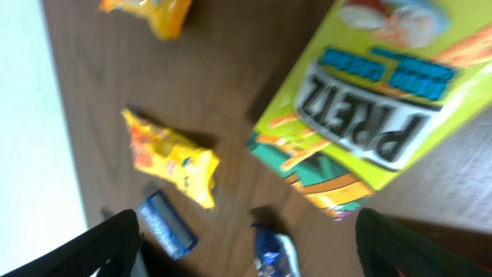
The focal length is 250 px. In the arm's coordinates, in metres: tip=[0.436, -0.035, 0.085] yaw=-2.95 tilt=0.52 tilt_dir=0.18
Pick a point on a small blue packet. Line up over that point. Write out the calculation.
Small blue packet: pixel (177, 239)
Where the gripper would land: (302, 154)
Error right in the picture: about -0.132 m
Error up in the picture: about -0.149 m
Picture right, in the arm's axes = (cos(yaw), sin(yaw)) = (cos(-2.95), sin(-2.95)) = (-0.982, -0.190)
Picture up, in the arm's axes = (-sin(yaw), cos(yaw)) = (0.190, -0.982)
Move = error right * picture right + error up * picture up = -0.132 * (-0.982, -0.190) + (-0.149) * (0.190, -0.982) = (0.101, 0.171) m
New position = tip + move = (0.436, -0.035) + (0.101, 0.171) = (0.537, 0.136) m
Length of the move = sqrt(0.101^2 + 0.171^2) = 0.199 m
Lined up before the move (within 0.02 m)? 0.199 >= 0.02, so no
